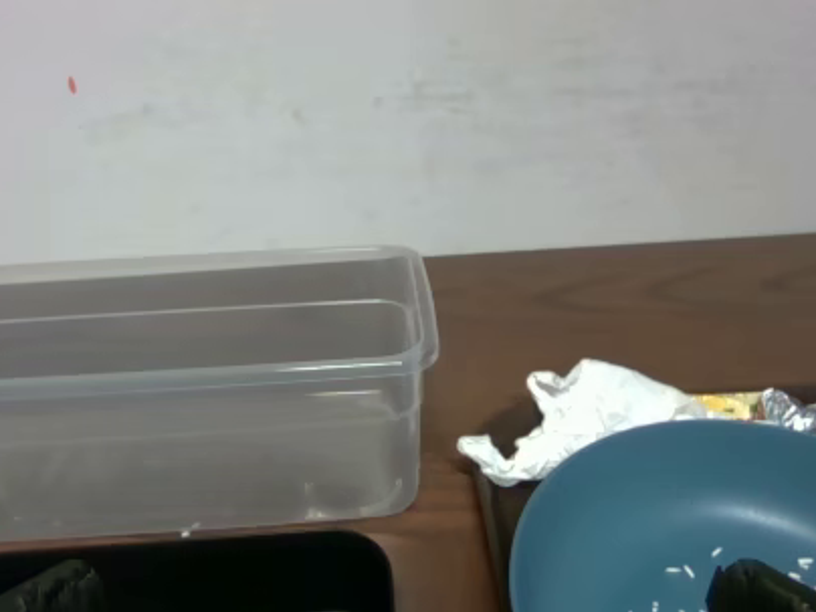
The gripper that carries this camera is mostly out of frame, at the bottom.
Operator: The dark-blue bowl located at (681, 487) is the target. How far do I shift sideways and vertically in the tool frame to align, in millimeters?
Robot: right by 130mm, then down by 117mm
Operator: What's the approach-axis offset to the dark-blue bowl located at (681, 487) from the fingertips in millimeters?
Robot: approx. 183mm
